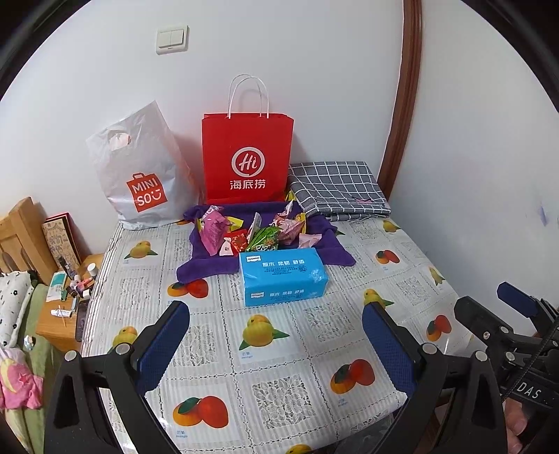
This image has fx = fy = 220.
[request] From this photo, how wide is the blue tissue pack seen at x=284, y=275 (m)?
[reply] 0.100 metres
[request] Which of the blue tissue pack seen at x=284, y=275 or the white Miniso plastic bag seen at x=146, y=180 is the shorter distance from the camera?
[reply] the blue tissue pack
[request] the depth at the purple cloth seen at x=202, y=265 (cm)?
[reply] 40.9 centimetres
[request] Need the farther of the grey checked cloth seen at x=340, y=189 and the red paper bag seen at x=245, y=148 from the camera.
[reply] the grey checked cloth
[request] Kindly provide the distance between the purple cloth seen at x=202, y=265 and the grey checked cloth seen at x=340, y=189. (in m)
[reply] 0.495 metres
